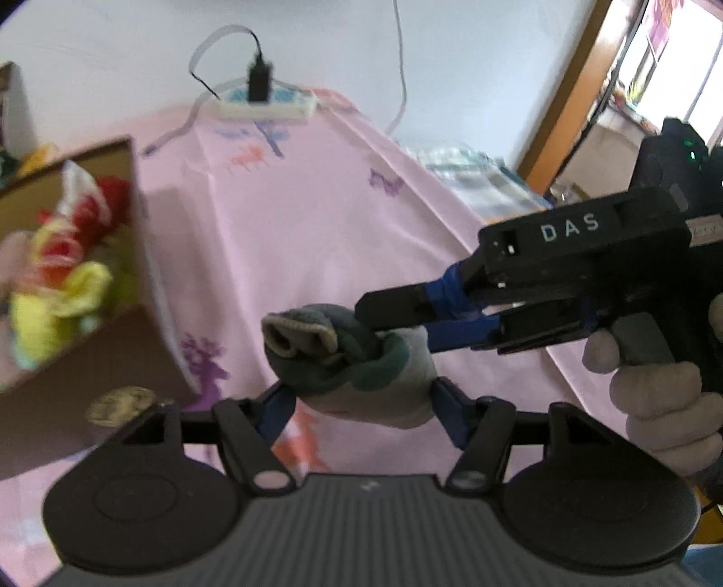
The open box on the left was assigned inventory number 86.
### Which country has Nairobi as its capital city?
Nairobi is the capital city of Kenya.

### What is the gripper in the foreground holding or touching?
A soft, pale grey and green item

### How far is it from the cardboard box located at 118,334 over to the pink tablecloth located at 326,217? (in mm) Just the number.
261

### From where this photo was taken, how far away is the cardboard box located at 118,334? (in mm) Just the number.
115

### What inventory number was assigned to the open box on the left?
The open box on the left was assigned inventory number 86.

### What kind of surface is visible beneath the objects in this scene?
The surface is covered with a pink cloth printed with colourful animal figures.

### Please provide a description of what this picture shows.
Black gripper jaws in the foreground meet a soft grey and green item over a pink printed cloth, while a gloved hand holds another black device marked "DAS" at the right and an open box of colourful items stands at the left.

